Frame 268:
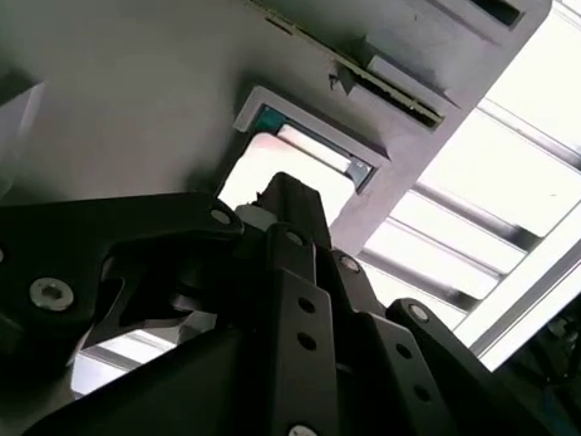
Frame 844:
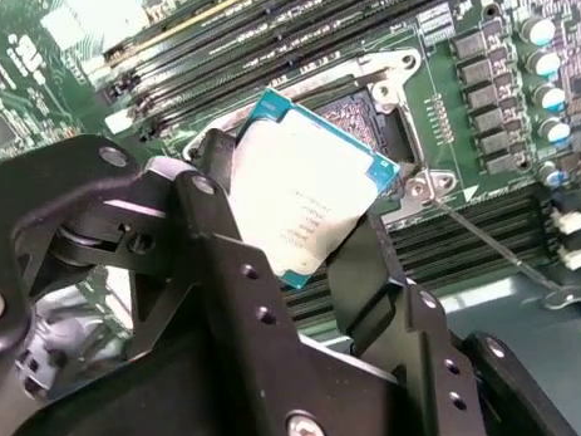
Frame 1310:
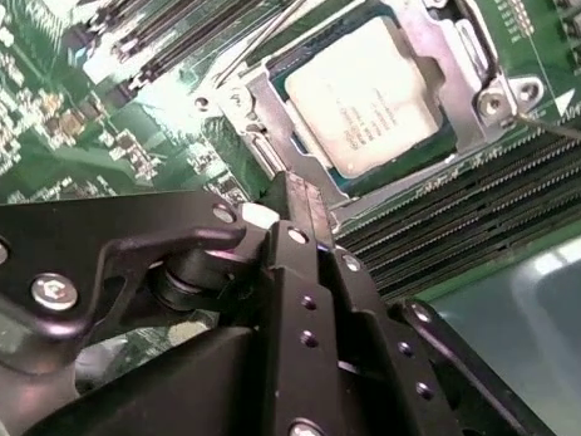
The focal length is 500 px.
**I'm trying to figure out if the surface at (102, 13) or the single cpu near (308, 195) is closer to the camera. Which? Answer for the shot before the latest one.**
the single cpu near (308, 195)

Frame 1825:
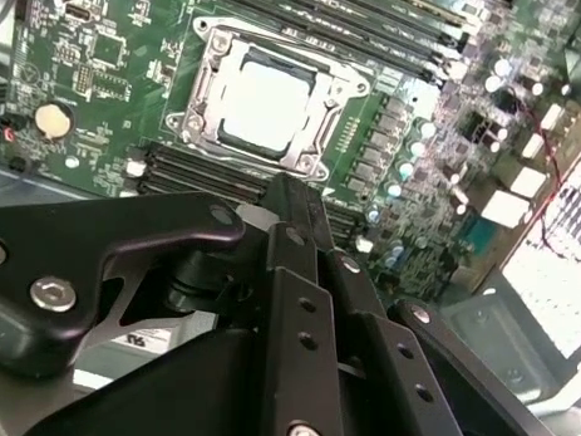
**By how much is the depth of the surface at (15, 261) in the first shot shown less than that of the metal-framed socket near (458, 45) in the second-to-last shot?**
82 mm

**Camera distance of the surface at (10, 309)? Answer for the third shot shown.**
approximately 65 mm

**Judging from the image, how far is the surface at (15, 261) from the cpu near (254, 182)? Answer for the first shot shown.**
approximately 115 mm

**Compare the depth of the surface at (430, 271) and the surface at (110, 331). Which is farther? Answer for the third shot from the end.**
the surface at (110, 331)

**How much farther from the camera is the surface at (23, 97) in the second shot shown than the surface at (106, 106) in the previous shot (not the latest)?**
27 mm

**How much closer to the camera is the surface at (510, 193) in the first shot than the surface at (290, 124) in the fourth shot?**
76 mm

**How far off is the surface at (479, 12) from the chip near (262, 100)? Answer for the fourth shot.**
approximately 124 mm

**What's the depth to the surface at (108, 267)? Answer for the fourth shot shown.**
approximately 86 mm

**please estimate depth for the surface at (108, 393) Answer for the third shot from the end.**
approximately 63 mm

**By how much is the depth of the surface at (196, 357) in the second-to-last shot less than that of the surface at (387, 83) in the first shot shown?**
80 mm

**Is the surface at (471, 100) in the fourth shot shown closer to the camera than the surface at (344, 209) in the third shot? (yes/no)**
no

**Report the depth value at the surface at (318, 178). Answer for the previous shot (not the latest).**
approximately 181 mm

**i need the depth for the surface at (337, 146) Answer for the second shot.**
approximately 147 mm

